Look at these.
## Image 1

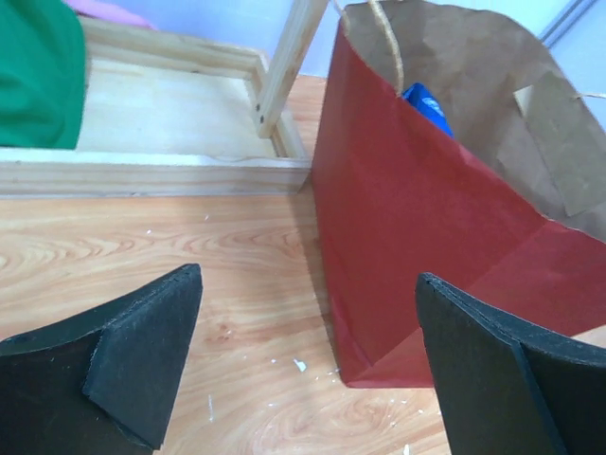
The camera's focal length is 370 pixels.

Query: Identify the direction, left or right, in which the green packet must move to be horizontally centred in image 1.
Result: Right
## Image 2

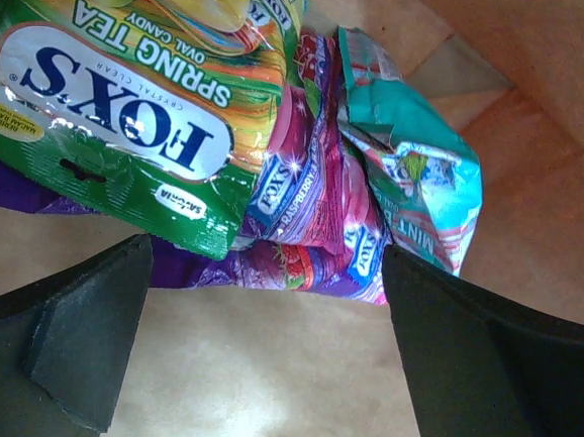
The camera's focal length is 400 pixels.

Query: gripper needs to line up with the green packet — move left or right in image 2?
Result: Left
